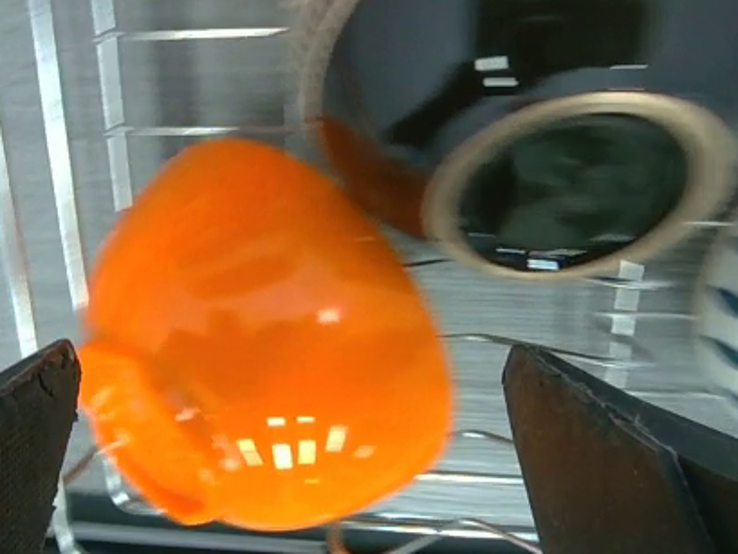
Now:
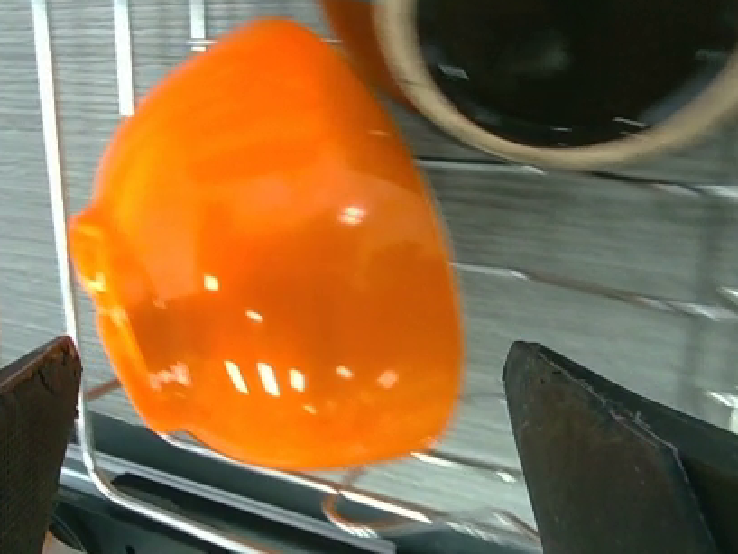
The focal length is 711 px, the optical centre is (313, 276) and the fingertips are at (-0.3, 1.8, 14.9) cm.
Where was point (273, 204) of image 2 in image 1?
[280, 312]
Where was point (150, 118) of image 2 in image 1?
[142, 238]
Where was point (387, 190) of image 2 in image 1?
[382, 295]
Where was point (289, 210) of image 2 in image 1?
[296, 316]
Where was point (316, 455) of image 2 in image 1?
[329, 505]
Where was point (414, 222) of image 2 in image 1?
[410, 320]
